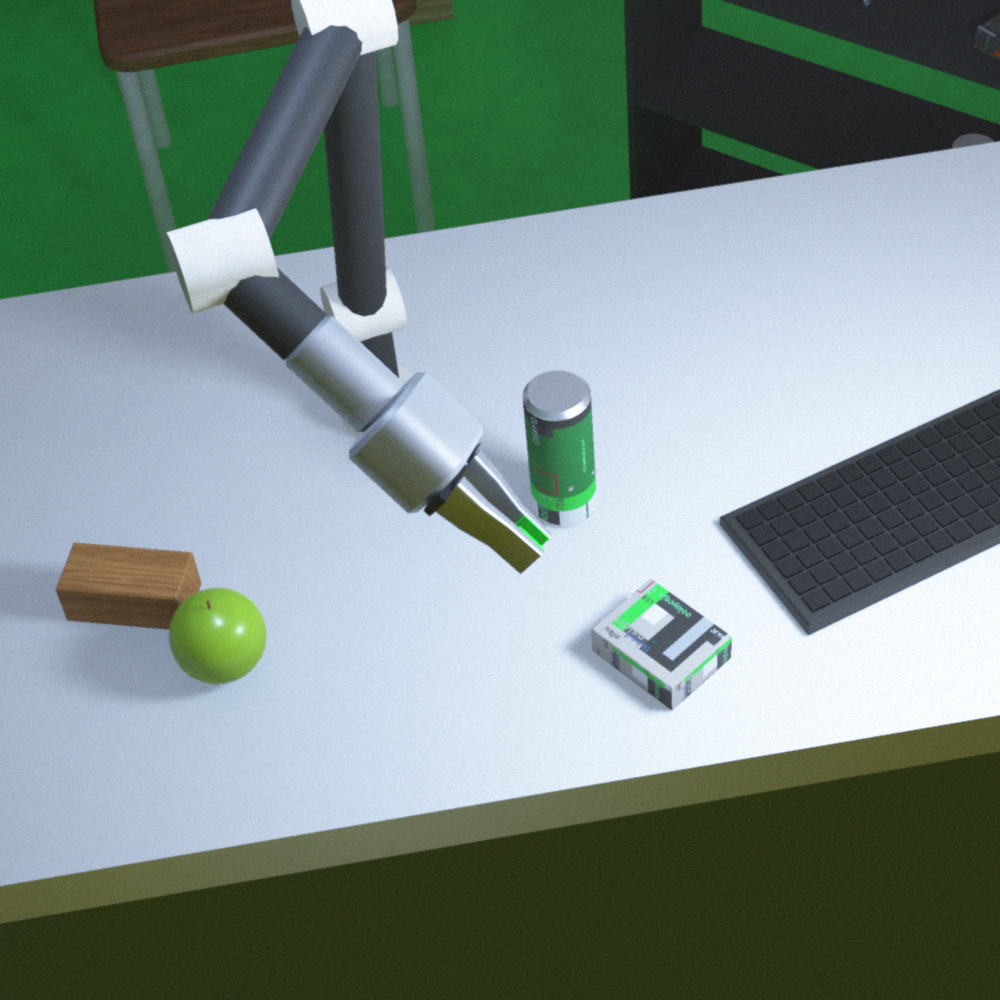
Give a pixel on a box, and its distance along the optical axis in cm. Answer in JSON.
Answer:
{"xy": [661, 644], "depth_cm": 155.0}

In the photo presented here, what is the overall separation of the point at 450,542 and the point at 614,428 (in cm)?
18.0

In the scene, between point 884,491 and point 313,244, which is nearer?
point 884,491

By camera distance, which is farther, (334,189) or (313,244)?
(313,244)

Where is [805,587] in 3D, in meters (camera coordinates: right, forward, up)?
(0.236, 1.592, -0.068)

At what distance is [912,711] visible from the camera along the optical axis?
1.53 m

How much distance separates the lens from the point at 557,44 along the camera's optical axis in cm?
348.2

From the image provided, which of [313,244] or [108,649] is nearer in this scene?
[108,649]

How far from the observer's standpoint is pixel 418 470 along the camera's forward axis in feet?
4.15

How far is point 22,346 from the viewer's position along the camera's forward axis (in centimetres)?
185.7

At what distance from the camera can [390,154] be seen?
3324 millimetres

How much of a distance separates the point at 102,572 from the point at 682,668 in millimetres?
462

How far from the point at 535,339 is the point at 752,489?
0.26 meters

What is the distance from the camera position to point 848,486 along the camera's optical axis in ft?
5.44

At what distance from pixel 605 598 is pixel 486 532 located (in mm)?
343

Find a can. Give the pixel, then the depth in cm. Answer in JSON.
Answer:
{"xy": [560, 447], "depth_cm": 159.5}

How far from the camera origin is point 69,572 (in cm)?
162.2

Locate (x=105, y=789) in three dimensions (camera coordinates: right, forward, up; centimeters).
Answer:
(-29.4, 153.6, -21.6)

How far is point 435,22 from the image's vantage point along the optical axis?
3.55m
